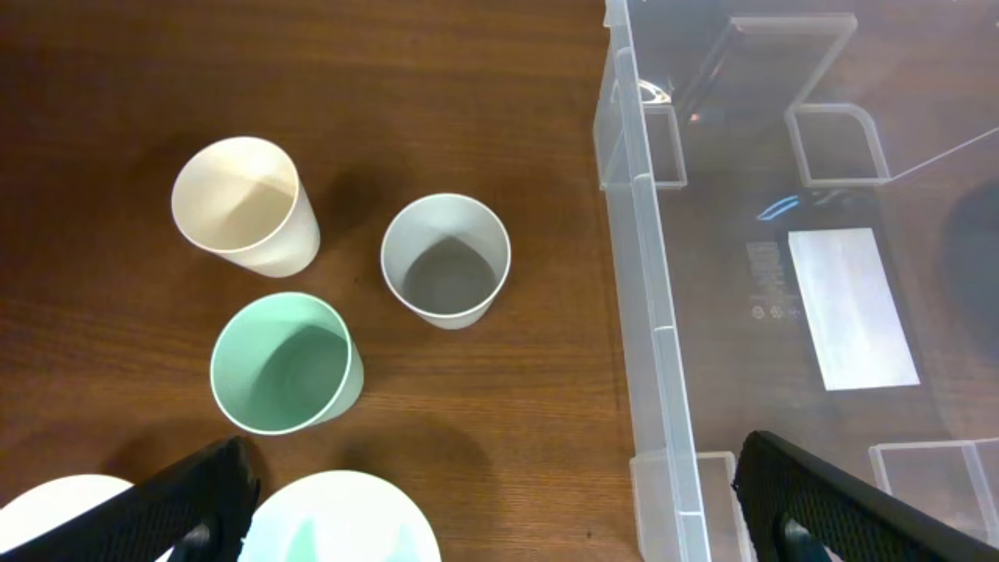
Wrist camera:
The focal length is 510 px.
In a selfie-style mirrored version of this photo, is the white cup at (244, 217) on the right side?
yes
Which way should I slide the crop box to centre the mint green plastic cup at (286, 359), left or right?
left
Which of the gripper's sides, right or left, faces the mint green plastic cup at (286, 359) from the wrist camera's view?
left
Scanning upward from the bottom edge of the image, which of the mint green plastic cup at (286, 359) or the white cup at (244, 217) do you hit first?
the mint green plastic cup
